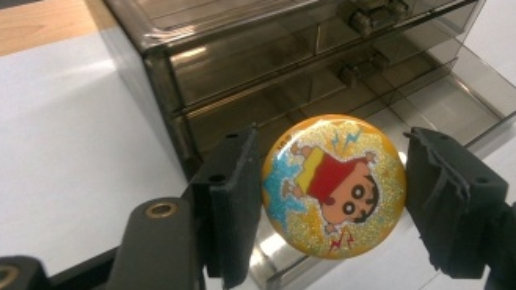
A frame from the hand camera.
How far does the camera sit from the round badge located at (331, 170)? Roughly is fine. 10 cm
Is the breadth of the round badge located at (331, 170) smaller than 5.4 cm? yep
